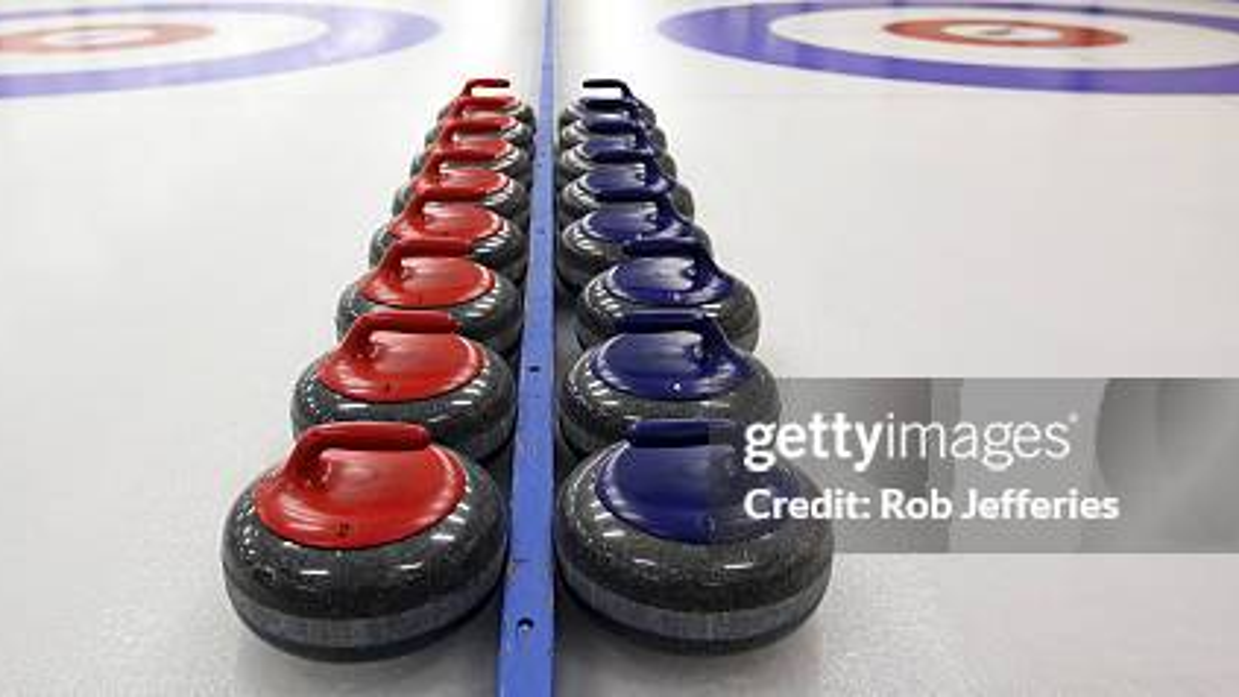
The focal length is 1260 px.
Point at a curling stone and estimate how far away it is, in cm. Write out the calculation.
Pixel: (364, 543)
Opposite edges: (227, 578), (502, 508)
Size in the image = √((502 - 227)² + (578 - 508)²) = 284 px
Physical size ≈ 29.0 cm
Depth = focal length × physical size / size in the image = 1260 × 29.0 / 284 = 128.7 cm
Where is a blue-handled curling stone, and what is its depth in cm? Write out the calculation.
Pixel: (689, 540)
Opposite edges: (557, 499), (827, 587)
Size in the image = √((827 - 557)² + (587 - 499)²) = 284 px
Physical size ≈ 29.0 cm
Depth = focal length × physical size / size in the image = 1260 × 29.0 / 284 = 128.7 cm
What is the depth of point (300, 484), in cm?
131.4
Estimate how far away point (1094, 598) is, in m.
1.458
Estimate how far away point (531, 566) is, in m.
1.370
